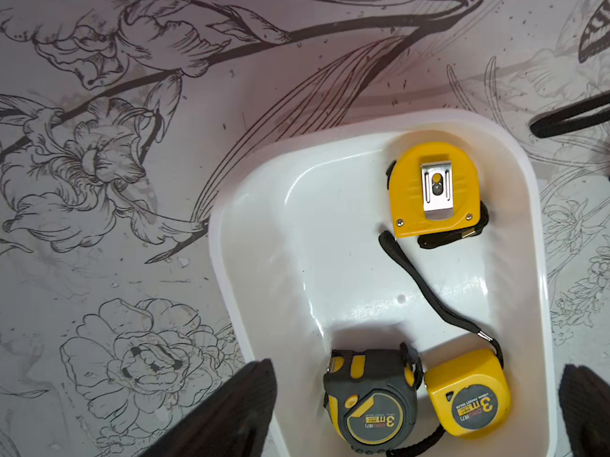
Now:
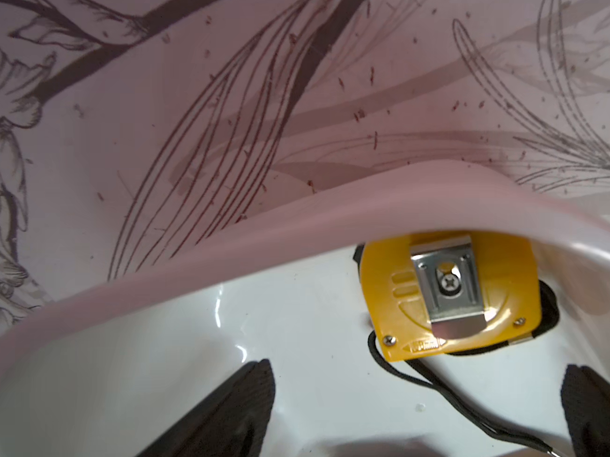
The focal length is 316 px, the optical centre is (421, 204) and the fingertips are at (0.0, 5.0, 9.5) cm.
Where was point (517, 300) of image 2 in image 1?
[469, 202]
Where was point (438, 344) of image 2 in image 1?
[427, 224]
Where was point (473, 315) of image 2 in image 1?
[447, 207]
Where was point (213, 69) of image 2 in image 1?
[321, 65]
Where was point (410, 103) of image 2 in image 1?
[422, 100]
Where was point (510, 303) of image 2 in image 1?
[465, 203]
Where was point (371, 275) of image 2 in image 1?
[396, 182]
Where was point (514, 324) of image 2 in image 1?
[466, 218]
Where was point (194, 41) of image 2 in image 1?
[314, 49]
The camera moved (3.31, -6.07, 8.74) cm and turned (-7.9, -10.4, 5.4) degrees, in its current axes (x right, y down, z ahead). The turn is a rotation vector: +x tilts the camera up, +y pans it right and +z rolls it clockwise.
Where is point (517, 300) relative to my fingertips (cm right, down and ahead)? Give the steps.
In image 1: (469, 202)
Lens distortion: small
Corrected for the turn = (469, 202) rotated by (7.9, 10.4, -5.4) degrees = (528, 149)
Parallax in y = 149 - 300 = -151 px
Pixels from centre = 149 - 204 = -55 px
Depth = (focal length · move down - pixels from centre · move ahead) / parallax = (316 · (-6.07) - (-55) · 8.74) / (-151) = (-1918.12 - (-480.7)) / (-151) = -1437.42 / (-151) = 9.5 cm
Right of the camera ≈ 2.9 cm
Down from the camera ≈ 2.7 cm
Offset = (right, down, depth) - fingertips = (2.9, 2.7, 9.5) - (0.0, 5.0, 9.5) = (2.9, -2.3, 0.0) cm
Between the fingers? no
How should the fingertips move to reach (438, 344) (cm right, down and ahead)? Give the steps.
In image 1: (427, 224)
Lens distortion: small
Corrected for the turn = (427, 224) rotated by (7.9, 10.4, -5.4) degrees = (485, 177)
Parallax in y = 177 - 344 = -167 px
Pixels from centre = 177 - 204 = -27 px
Depth = (focal length · move down - pixels from centre · move ahead) / parallax = (316 · (-6.07) - (-27) · 8.74) / (-167) = (-1918.12 - (-235.98)) / (-167) = -1682.14 / (-167) = 10.1 cm
Right of the camera ≈ 0.6 cm
Down from the camera ≈ 4.2 cm
Offset = (right, down, depth) - fingertips = (0.6, 4.2, 10.1) - (0.0, 5.0, 9.5) = (0.6, -0.8, 0.6) cm
Between the fingers? maybe
